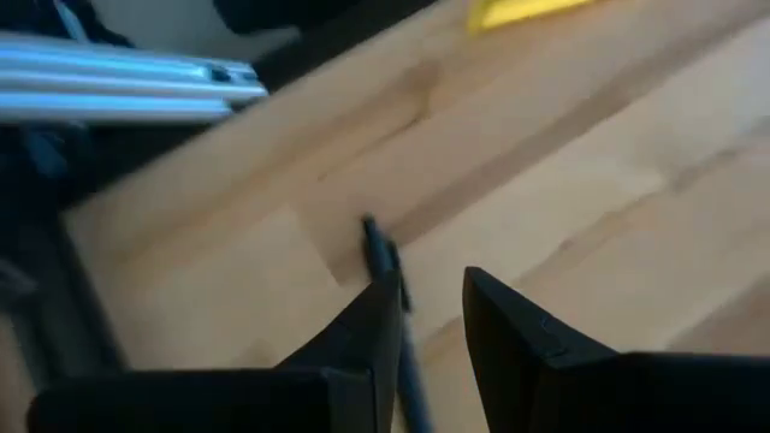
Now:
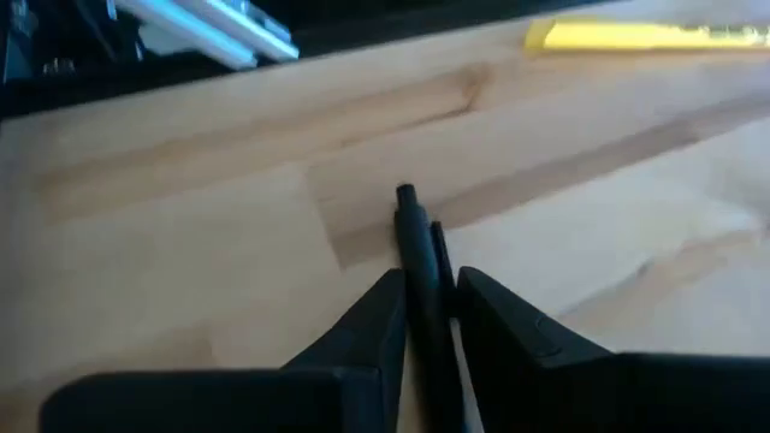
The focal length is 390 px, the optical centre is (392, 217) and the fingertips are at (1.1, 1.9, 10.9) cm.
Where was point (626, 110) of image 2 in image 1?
[564, 184]
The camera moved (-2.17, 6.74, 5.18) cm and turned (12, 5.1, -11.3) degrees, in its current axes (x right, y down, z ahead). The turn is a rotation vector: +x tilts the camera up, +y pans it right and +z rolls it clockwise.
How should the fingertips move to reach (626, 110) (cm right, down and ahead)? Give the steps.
Same point in image 1: (564, 184)
Lens distortion: small
Without the rotation = (564, 184) rotated by (-12, -5.1, 11.3) degrees = (521, 296)
Parallax in y = 296 - 110 = 186 px
Pixels from centre = 296 - 217 = 79 px
Depth = (focal length · move down - pixels from centre · move ahead) / parallax = (390 · 6.74 - 79 · 5.18) / 186 = (2628.6 - 409.22) / 186 = 2219.38 / 186 = 11.9 cm
Right of the camera = (x - centre x) · depth / focal length = (626 - 392) · 11.9 / 390 = 7.1 cm
Down from the camera = (y - centre y) · depth / focal length = (110 - 217) · 11.9 / 390 = -3.3 cm
Offset = (right, down, depth) - fingertips = (7.1, -3.3, 11.9) - (1.1, 1.9, 10.9) = (6.0, -5.2, 1.0) cm
Between the fingers? no
